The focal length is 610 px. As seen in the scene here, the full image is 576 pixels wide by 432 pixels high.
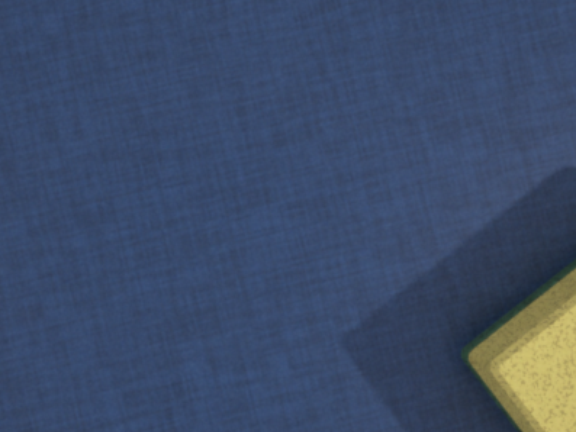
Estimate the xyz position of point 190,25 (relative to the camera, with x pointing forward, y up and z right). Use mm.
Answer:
(233, 73, -37)

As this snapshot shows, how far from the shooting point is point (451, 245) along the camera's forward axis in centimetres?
24.3

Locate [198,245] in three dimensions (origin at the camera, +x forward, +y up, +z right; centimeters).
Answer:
(23.0, -1.1, -3.4)

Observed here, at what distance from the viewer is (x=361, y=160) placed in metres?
0.239

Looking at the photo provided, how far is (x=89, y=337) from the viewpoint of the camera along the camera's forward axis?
0.734ft

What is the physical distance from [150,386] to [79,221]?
0.223 feet

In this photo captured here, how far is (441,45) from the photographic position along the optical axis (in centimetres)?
24.5

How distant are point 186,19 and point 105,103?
45 mm

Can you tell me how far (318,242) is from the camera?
236 millimetres

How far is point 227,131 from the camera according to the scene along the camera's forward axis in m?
0.233

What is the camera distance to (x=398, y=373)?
23.8cm

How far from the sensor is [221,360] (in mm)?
230

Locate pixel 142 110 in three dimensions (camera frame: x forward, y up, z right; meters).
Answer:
(0.229, 0.040, -0.055)

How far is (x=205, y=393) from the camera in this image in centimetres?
22.9
